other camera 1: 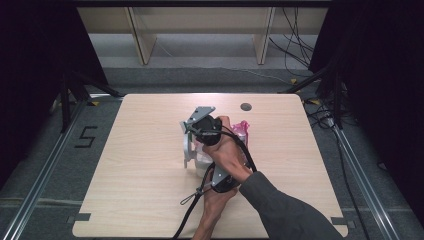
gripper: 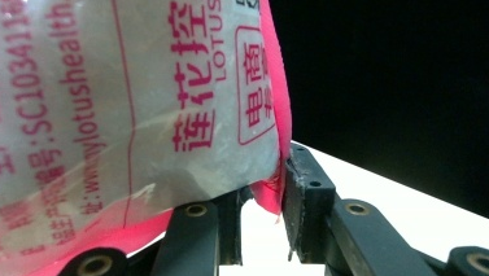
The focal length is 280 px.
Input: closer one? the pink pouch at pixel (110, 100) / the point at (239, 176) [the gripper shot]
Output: The pink pouch at pixel (110, 100)
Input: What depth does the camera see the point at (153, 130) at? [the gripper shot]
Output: Around 6.2 cm
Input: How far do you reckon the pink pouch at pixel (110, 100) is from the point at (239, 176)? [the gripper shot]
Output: Around 3.9 cm
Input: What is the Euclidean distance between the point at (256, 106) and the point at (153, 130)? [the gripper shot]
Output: Around 2.7 cm
